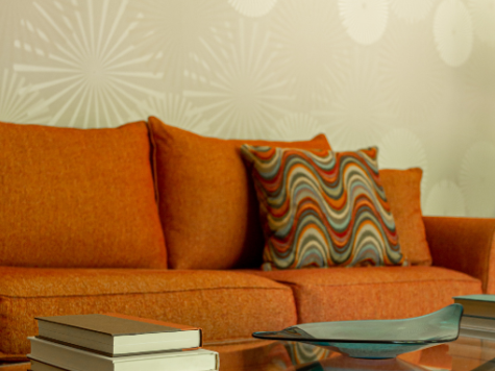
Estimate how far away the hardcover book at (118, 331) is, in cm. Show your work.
Edge pixels: (38, 325), (200, 346)
True span ≈ 22.4 cm
Apparent span = sqrt((200 - 38)^2 + (346 - 325)^2) = 163 px
Focal length ≈ 790 px
Depth = focal length * true span / apparent span = 790 * 22.4 / 163 = 108.6 cm
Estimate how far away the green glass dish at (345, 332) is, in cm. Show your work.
Edge pixels: (255, 337), (462, 311)
True span ≈ 35.4 cm
Apparent span = sqrt((462 - 255)^2 + (337 - 311)^2) = 209 px
Depth = focal length * true span / apparent span = 790 * 35.4 / 209 = 133.8 cm
